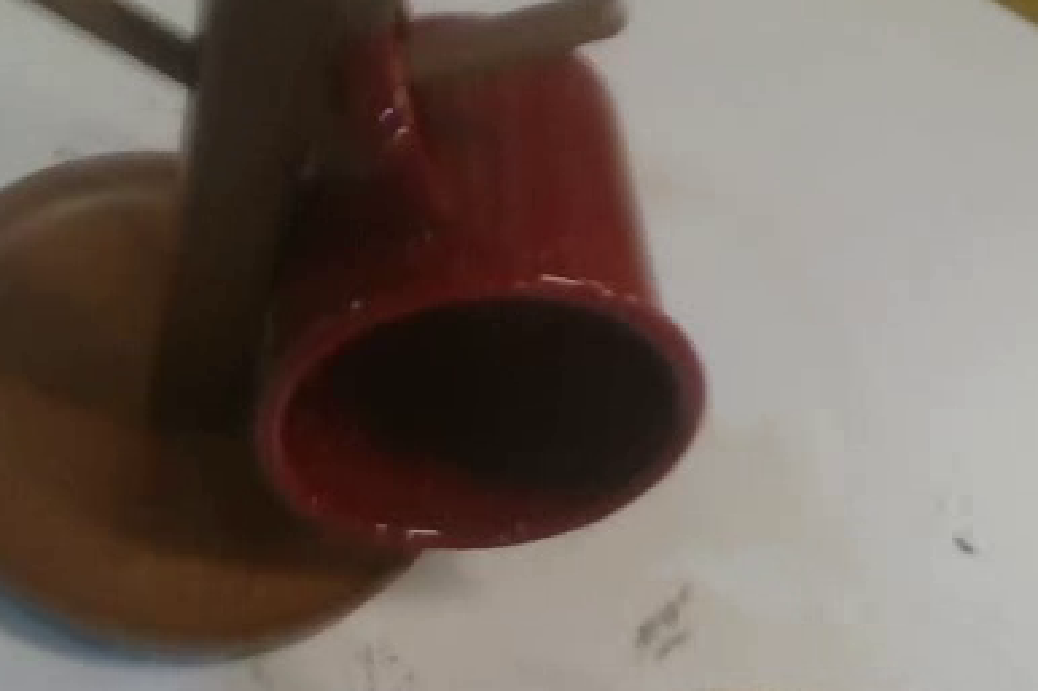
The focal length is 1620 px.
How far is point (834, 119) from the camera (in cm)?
54.8
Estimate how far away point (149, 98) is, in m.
0.47
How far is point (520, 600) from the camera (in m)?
0.43
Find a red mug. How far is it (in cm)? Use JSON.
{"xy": [485, 380], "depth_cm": 40.1}
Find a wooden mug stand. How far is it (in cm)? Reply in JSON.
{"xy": [84, 318], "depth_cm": 42.0}
